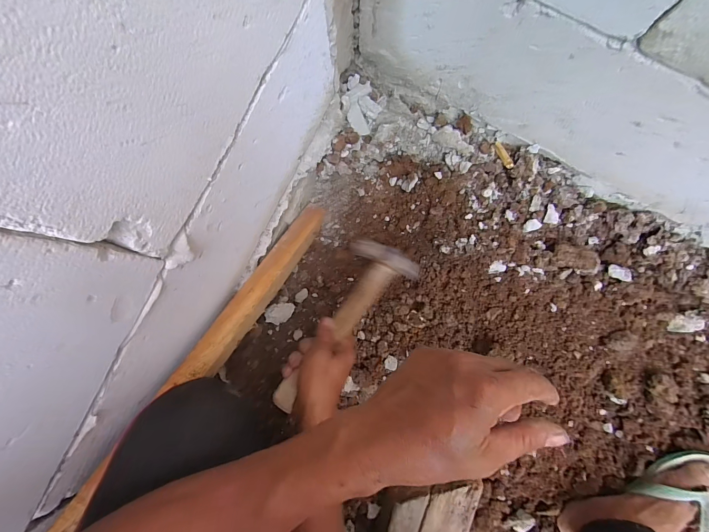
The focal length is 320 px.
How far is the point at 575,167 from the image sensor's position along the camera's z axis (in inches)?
19.77

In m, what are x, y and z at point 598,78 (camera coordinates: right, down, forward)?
(0.266, -0.204, 0.352)

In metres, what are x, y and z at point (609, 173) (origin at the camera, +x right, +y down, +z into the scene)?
(0.374, -0.136, 0.475)

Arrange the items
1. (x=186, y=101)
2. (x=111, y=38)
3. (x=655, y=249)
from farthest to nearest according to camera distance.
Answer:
(x=655, y=249)
(x=186, y=101)
(x=111, y=38)

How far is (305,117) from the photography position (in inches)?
17.95

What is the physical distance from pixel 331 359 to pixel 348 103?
406mm

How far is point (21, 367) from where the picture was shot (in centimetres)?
20.7

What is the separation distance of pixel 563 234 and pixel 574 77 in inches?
9.81

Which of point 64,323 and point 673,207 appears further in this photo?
point 673,207

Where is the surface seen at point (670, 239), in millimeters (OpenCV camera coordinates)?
(493, -41, 504)

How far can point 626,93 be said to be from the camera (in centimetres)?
35.6

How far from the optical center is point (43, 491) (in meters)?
0.282

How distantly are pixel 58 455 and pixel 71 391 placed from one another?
71 millimetres

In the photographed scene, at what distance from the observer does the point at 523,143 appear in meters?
0.503

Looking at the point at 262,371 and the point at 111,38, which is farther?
the point at 262,371

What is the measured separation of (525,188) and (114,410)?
1.999ft

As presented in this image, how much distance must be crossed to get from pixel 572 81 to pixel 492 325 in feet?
1.145

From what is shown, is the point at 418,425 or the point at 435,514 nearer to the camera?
the point at 418,425

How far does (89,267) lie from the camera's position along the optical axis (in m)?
0.221

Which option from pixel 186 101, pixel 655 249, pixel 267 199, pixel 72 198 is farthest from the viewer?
pixel 655 249

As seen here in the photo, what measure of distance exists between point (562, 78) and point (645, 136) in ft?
0.414

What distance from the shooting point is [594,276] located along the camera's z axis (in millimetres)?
530

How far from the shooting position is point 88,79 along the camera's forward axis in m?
0.166
